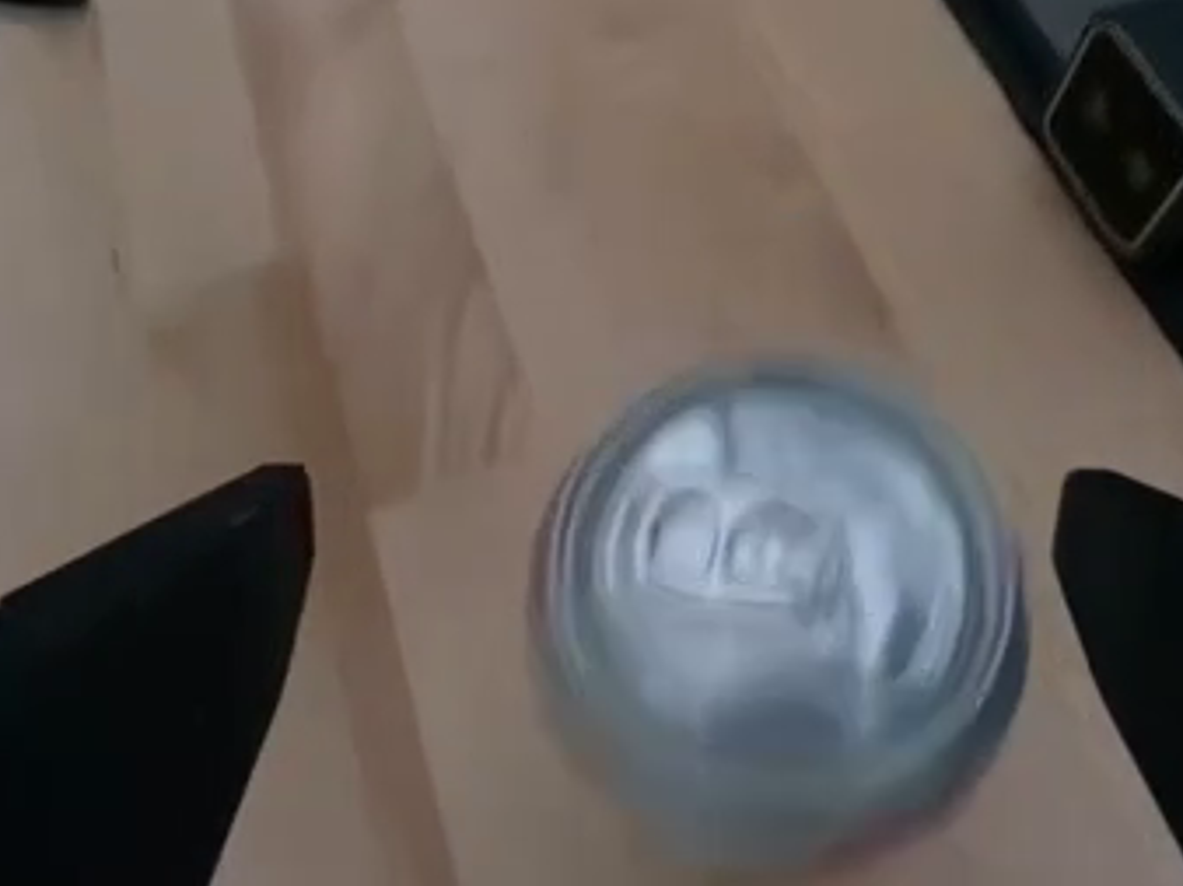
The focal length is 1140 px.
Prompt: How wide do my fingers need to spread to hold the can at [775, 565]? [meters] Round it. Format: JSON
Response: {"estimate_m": 0.06}

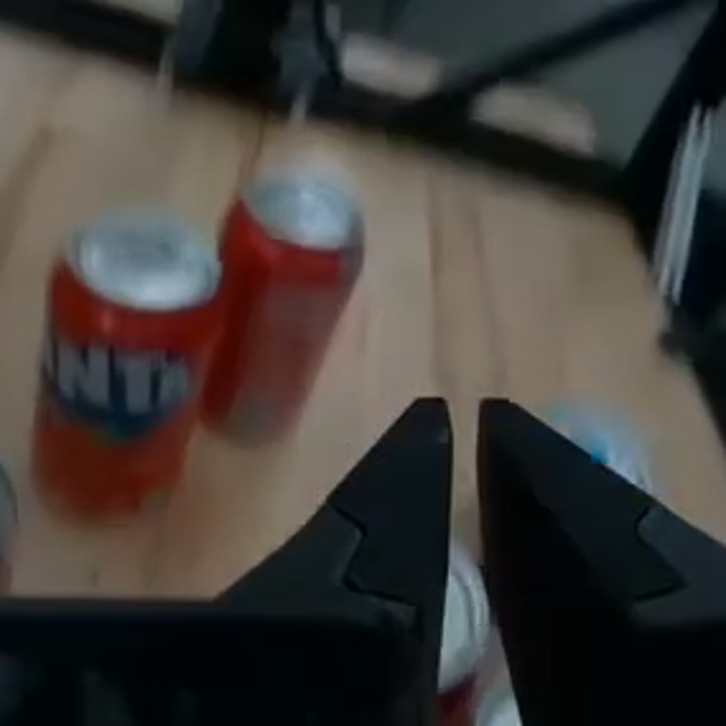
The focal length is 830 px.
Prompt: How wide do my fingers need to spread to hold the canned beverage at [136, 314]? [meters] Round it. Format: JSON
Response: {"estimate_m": 0.06}

